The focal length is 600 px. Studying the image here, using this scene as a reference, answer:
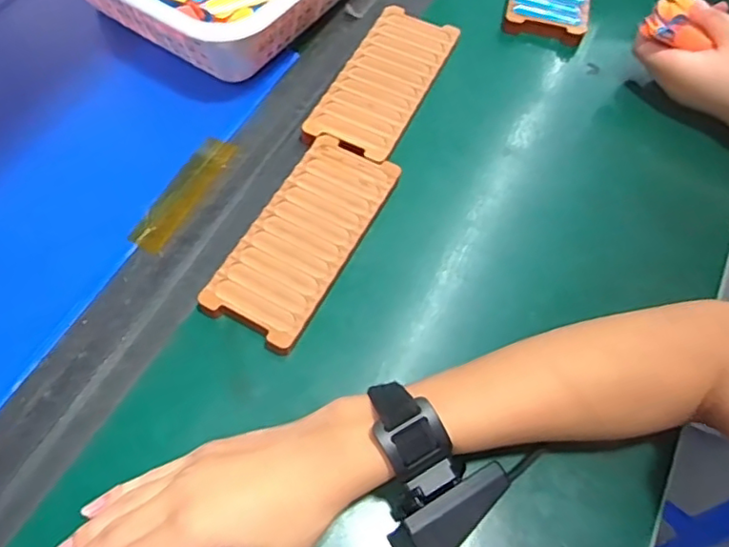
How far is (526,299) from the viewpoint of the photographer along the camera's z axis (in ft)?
1.472

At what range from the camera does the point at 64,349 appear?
0.390 meters

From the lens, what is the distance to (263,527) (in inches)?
12.20

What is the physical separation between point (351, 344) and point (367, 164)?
0.145 metres

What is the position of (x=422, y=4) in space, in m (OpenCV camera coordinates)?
(0.057, -0.265, 0.593)

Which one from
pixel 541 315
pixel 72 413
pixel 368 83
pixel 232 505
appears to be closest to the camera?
pixel 232 505

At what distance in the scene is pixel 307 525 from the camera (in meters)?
0.317

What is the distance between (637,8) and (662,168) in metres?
0.197

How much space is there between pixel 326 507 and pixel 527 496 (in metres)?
0.131

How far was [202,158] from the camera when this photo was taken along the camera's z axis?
47.9cm

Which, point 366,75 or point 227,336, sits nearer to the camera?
point 227,336

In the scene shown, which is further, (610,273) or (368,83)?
(368,83)

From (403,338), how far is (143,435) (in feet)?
0.602

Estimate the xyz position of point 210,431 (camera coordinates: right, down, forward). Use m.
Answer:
(-0.100, 0.102, 0.381)

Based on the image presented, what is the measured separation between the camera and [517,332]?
43.4 centimetres

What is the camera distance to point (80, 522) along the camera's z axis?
337 mm

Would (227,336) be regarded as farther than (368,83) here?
No

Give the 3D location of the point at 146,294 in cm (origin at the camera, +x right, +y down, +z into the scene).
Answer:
(-15.4, 1.5, 41.3)

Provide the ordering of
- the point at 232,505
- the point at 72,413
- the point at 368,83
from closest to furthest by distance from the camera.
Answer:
the point at 232,505 < the point at 72,413 < the point at 368,83

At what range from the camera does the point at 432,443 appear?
0.328 meters

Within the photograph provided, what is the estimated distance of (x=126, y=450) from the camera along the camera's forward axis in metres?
0.362

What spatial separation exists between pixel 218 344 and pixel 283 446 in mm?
103

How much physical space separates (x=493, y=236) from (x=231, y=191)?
0.206 metres
